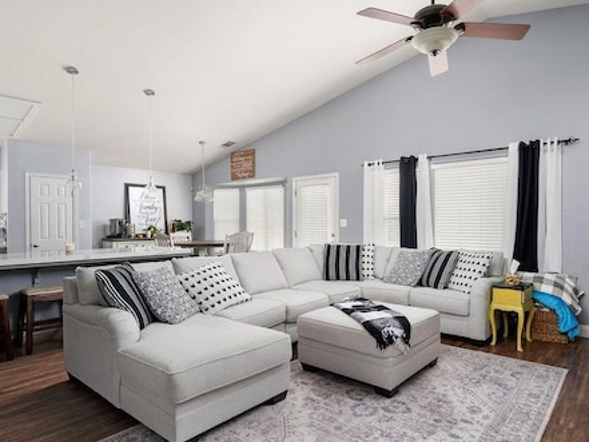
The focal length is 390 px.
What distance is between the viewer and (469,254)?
4.19 metres

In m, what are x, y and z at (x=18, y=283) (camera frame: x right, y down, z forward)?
(-2.78, 0.64, 4.00)

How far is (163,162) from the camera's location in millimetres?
7946

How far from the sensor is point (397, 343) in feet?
8.45

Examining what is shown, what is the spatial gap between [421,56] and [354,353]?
423 centimetres

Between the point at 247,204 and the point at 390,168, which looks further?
the point at 247,204

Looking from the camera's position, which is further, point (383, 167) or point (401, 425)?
point (383, 167)

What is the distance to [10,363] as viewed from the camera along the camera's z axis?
3.39m

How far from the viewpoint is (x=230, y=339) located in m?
2.32

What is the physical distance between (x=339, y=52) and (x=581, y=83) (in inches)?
107

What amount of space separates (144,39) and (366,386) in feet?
12.9

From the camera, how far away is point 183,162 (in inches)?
319

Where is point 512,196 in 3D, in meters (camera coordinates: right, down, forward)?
(2.53, -0.27, 4.37)

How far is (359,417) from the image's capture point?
7.69 feet

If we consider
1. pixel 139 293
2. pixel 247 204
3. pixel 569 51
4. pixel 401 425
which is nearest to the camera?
pixel 401 425

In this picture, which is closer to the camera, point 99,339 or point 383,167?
point 99,339

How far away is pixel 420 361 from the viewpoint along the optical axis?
2884mm

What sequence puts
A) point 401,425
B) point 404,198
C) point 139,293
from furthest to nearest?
1. point 404,198
2. point 139,293
3. point 401,425

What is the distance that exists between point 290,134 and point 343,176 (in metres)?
1.42

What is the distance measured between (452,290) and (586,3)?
131 inches

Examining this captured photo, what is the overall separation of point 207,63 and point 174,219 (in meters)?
4.71

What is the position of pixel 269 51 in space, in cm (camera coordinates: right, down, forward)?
(-29, -199, 466)

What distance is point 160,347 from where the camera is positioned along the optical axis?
219 cm
